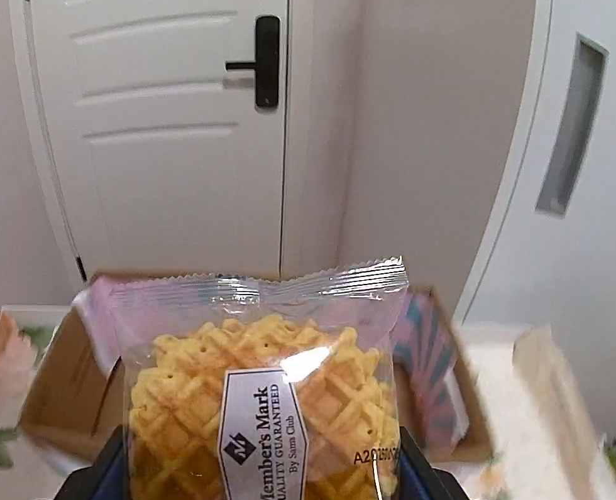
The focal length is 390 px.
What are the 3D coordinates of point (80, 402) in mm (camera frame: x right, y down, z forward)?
(-187, 119, 258)

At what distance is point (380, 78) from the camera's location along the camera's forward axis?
2.528 feet

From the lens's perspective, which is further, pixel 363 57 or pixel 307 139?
pixel 307 139

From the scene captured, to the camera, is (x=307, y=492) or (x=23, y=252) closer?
(x=307, y=492)

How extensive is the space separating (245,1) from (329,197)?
2.126 ft

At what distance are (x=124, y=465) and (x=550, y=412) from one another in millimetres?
409

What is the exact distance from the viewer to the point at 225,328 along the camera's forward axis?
104 mm

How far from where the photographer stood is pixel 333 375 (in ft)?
0.303

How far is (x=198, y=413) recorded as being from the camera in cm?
8.5

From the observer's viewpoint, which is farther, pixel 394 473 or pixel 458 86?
pixel 458 86

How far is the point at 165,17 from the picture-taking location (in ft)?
2.850

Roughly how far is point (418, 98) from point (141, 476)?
0.607 metres

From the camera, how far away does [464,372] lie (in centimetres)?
25.4

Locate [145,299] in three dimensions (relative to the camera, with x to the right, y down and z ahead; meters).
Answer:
(-0.053, 0.015, 0.118)

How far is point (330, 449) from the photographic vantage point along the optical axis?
0.080 meters

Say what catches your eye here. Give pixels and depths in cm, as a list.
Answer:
- waffle pack [258, 445]: 7.9 cm

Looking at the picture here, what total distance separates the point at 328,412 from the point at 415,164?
0.551m

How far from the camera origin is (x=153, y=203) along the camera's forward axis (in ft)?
3.838
